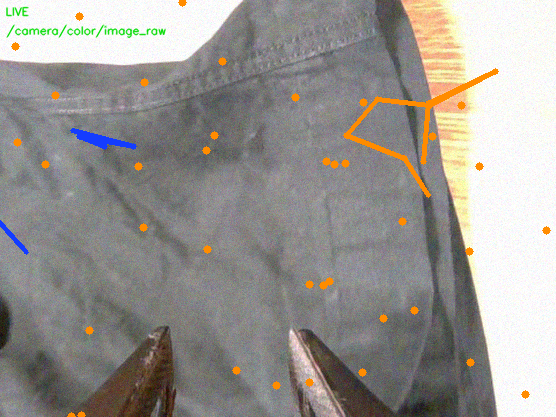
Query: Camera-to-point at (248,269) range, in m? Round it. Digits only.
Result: 0.21
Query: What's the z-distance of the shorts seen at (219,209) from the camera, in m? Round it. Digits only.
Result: 0.22
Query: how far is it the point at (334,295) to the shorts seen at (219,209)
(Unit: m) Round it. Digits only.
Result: 0.08
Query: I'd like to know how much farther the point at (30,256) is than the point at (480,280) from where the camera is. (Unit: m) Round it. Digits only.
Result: 0.09
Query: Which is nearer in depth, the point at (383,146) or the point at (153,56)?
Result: point at (383,146)
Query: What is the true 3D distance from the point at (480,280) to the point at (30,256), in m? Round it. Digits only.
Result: 0.29
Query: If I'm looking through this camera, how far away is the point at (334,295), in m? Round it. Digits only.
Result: 0.19
